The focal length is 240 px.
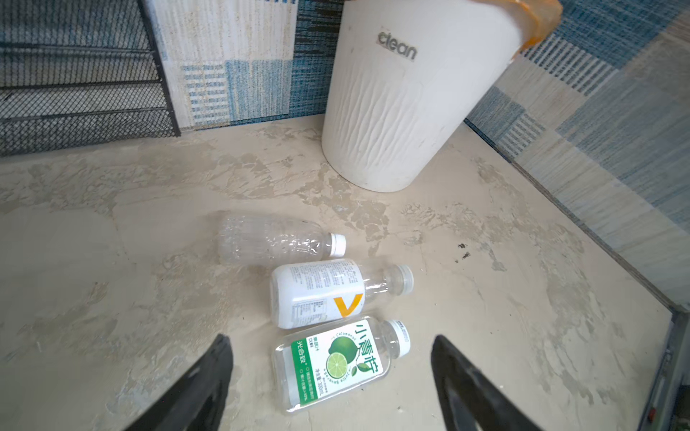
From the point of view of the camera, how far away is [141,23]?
0.32 meters

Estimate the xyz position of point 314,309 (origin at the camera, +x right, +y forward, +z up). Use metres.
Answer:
(-0.021, 0.261, -0.101)

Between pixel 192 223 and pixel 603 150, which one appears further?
pixel 603 150

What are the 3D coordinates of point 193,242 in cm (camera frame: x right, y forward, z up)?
(-18.9, 32.5, -4.1)

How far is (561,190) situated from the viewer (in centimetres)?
64.2

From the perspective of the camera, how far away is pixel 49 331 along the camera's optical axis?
0.24 metres

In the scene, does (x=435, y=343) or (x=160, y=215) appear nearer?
(x=435, y=343)

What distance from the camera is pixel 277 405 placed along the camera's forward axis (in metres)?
0.25

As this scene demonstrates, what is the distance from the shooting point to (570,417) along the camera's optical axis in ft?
1.05

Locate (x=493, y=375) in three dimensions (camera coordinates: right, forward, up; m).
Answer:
(0.217, 0.326, -0.211)

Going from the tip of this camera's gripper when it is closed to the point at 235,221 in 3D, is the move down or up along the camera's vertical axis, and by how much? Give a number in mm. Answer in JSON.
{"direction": "up", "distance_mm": 37}

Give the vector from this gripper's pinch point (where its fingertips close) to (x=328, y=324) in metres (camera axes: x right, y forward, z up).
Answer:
(-0.006, 0.179, -0.072)

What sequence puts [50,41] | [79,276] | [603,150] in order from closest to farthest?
[79,276]
[50,41]
[603,150]

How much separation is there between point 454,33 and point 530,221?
0.46 meters

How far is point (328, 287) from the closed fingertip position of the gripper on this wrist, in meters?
0.17

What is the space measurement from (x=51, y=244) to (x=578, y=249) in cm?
89.2

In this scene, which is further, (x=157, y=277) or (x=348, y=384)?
(x=157, y=277)

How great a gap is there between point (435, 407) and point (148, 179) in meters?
0.48

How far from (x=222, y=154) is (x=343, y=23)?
0.27 m

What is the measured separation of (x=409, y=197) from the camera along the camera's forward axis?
0.48 meters

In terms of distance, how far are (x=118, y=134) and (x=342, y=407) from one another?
1.597ft

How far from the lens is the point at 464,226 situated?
0.47m

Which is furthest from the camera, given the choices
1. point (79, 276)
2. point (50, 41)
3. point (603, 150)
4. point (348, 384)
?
point (603, 150)

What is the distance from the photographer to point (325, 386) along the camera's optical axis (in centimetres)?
24.0

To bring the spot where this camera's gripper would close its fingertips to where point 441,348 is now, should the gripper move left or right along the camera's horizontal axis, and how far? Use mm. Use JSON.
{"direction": "right", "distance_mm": 39}

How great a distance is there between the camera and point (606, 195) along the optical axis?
1.871ft

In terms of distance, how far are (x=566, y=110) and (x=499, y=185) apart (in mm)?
252
